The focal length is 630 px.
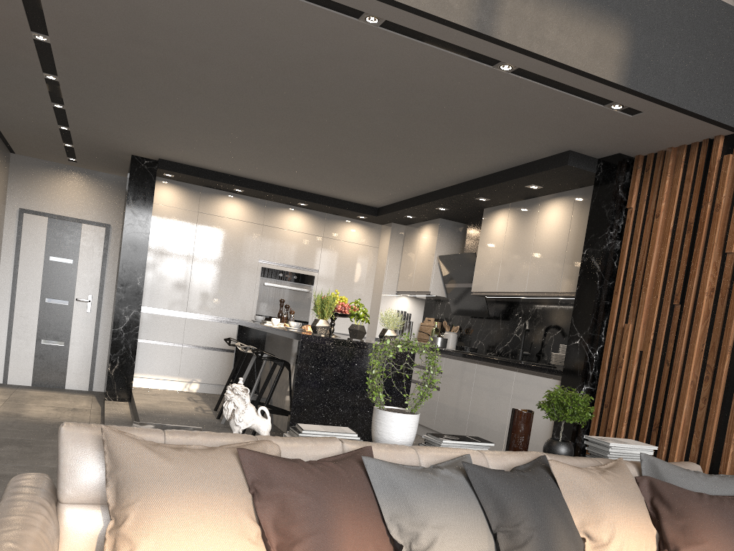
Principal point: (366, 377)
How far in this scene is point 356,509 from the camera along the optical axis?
205 cm

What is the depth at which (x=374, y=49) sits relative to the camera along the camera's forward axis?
10.4 feet

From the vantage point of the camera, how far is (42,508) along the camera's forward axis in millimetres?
1839

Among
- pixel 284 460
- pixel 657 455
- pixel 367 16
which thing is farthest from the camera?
pixel 657 455

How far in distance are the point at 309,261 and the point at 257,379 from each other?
107 inches

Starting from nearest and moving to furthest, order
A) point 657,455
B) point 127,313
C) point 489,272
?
1. point 657,455
2. point 489,272
3. point 127,313

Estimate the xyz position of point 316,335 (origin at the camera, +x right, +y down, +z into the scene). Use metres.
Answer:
(-0.36, -0.30, 4.49)

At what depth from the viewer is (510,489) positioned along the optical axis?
7.62 ft

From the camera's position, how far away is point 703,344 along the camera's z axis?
142 inches

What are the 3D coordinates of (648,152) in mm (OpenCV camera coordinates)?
(1839, -1471, 4102)

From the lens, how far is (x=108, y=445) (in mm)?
1938

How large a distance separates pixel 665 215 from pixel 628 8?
1.30m

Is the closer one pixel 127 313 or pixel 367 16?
pixel 367 16

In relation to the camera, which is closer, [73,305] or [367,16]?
[367,16]

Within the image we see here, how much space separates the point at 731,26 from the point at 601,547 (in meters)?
2.93

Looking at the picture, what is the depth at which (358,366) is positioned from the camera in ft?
14.9

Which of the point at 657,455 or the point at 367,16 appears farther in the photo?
the point at 657,455

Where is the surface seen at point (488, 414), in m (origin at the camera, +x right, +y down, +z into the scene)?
(1.03, 0.31, 5.32)

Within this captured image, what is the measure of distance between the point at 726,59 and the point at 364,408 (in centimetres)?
302

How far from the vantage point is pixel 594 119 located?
3.67m

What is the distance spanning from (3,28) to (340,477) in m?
3.39

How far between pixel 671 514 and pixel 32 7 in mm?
3968

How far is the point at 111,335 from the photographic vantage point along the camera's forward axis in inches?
266
